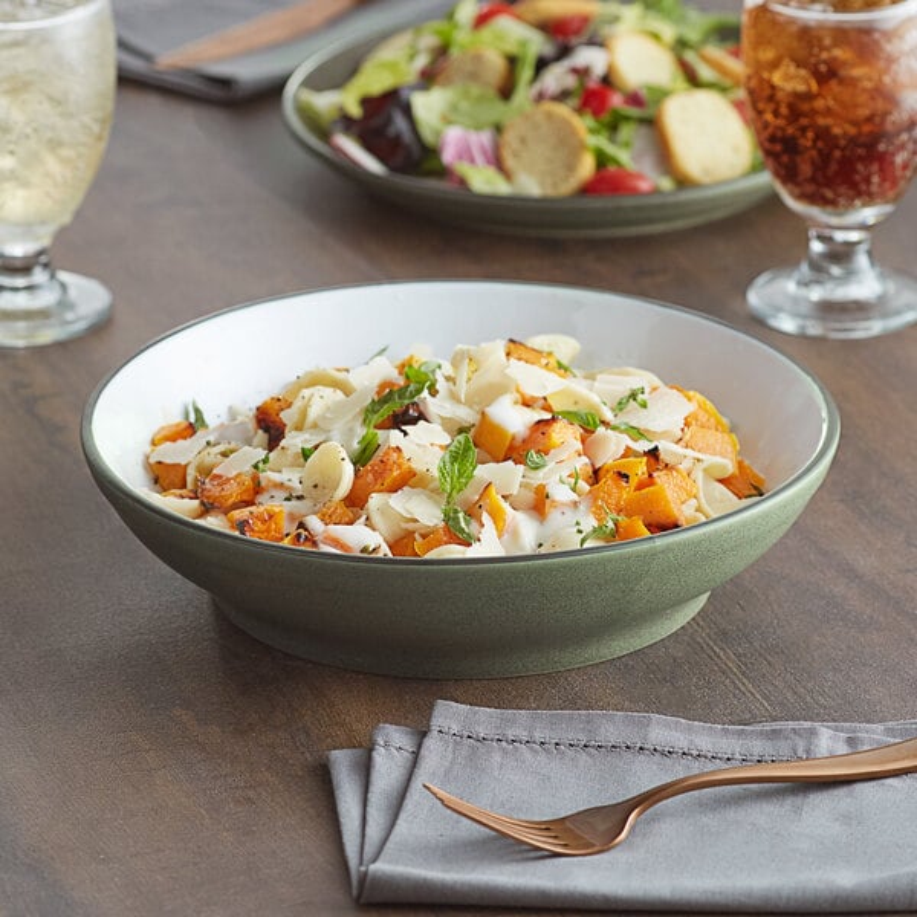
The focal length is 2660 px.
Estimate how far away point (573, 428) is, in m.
0.815
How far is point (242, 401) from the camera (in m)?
0.921
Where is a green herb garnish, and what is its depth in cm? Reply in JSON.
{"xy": [457, 482], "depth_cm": 78.6}
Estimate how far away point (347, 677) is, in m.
0.798
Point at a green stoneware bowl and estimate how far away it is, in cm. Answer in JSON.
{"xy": [456, 587], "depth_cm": 74.6}
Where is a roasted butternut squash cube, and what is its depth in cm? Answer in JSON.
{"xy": [546, 437], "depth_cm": 80.5}
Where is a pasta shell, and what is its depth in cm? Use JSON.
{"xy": [327, 476], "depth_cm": 80.2}
